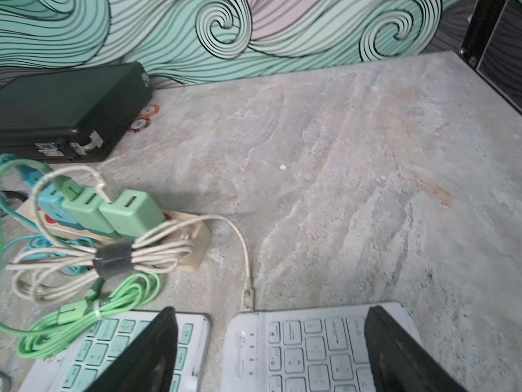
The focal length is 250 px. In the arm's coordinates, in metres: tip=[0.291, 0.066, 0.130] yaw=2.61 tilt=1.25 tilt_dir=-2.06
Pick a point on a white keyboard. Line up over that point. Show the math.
White keyboard: at (296, 356)
Spot straight below the gripper: (290, 381)
Gap right in the image ≈ 0.005 m
Gap up in the image ≈ 0.015 m
Image right, in the arm's axes = (cos(yaw), sin(yaw)) = (cos(2.61), sin(2.61)) = (-0.862, 0.507)
Image up, in the arm's axes = (-sin(yaw), cos(yaw)) = (-0.507, -0.862)
Move = gap right * image right + gap up * image up = 0.005 * (-0.862, 0.507) + 0.015 * (-0.507, -0.862) = (-0.012, -0.010) m
Goal = tip + move = (0.291, 0.066) + (-0.012, -0.010) = (0.279, 0.056) m
Length of the move = sqrt((-0.012)^2 + (-0.010)^2) = 0.016 m
Lined up before the move (within 0.02 m)? 0.016 < 0.02, so yes
